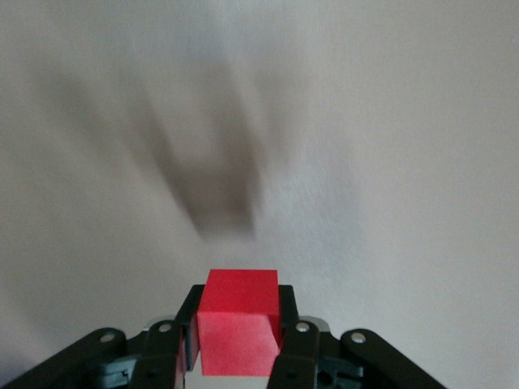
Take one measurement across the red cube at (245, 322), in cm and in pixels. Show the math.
True size ≈ 3.2 cm
Edge pixels: (198, 322), (279, 322)
Apparent size = 279 - 198 = 81 px
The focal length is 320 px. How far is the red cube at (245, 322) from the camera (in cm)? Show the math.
Distance = focal length * true size / apparent size = 320 * 3.2 / 81 = 12.6 cm
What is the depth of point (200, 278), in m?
0.200
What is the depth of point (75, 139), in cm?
16.3
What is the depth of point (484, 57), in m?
0.152
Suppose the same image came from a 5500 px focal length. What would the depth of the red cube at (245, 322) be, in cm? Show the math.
Distance = focal length * true size / apparent size = 5500 * 3.2 / 81 = 217.3 cm
